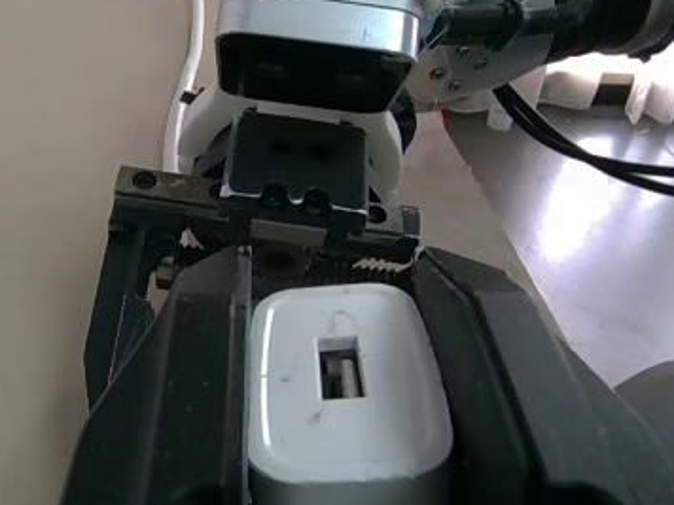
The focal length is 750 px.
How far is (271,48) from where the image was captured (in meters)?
0.155

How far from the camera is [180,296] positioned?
0.085 m

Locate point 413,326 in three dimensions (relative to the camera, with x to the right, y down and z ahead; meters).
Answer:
(0.009, 0.008, 0.088)

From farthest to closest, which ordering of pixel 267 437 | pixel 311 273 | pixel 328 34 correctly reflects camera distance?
pixel 311 273 → pixel 328 34 → pixel 267 437

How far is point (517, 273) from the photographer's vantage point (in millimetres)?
283

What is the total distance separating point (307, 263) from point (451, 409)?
0.412 ft

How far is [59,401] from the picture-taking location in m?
0.222

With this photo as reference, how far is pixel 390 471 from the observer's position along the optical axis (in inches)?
2.83

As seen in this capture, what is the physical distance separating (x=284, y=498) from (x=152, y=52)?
398 millimetres

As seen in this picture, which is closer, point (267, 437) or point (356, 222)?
point (267, 437)

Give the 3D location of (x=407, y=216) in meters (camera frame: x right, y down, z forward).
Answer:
(0.019, -0.010, 0.205)

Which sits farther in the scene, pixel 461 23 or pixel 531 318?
pixel 461 23

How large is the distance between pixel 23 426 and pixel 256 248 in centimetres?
9.0

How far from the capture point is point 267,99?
181 millimetres

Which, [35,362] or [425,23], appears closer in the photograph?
[425,23]

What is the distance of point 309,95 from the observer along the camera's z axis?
0.580 feet

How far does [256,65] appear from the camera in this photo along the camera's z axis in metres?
0.163

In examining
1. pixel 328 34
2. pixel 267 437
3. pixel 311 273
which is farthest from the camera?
pixel 311 273

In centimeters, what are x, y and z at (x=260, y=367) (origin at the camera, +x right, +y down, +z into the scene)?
(-0.9, 1.3, 8.2)

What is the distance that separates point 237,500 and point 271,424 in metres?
0.014

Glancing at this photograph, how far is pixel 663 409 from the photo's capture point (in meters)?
0.390

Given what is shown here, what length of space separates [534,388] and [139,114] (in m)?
0.335

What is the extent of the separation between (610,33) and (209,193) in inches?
7.35
